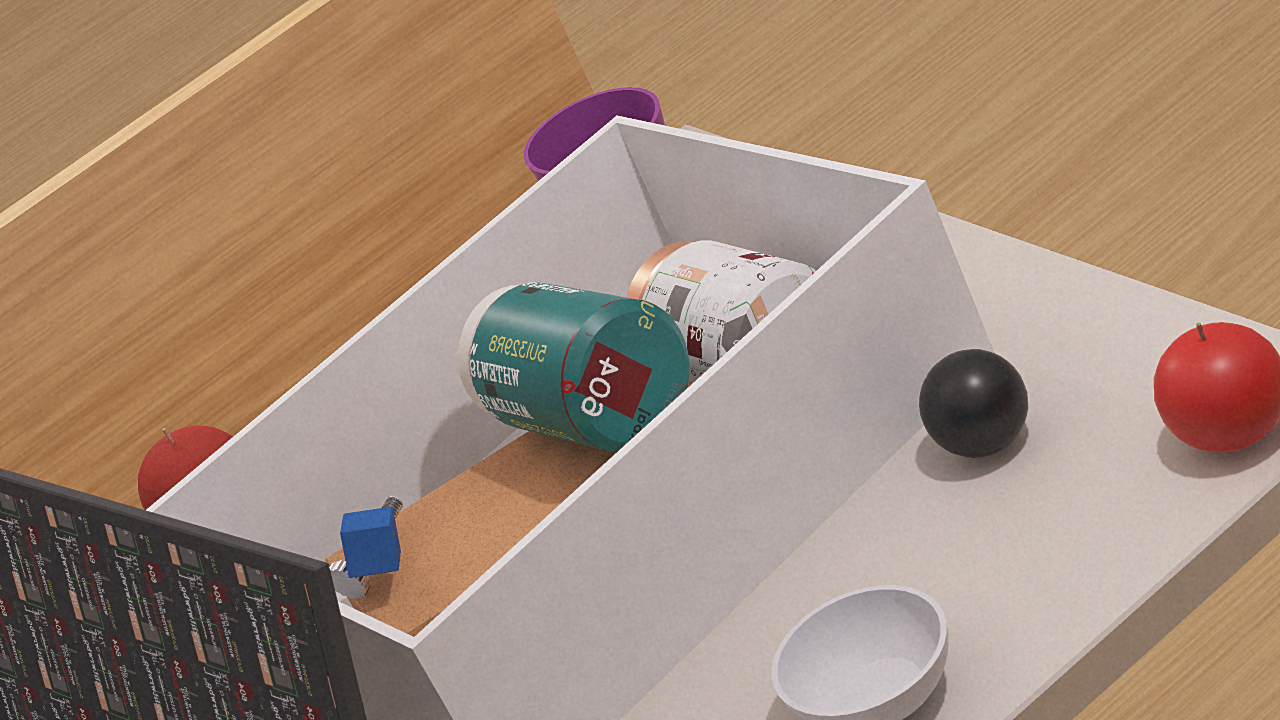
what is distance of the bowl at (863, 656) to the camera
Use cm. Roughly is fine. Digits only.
138
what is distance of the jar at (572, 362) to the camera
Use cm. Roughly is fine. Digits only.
146
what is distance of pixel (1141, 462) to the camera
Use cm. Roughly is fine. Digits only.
142
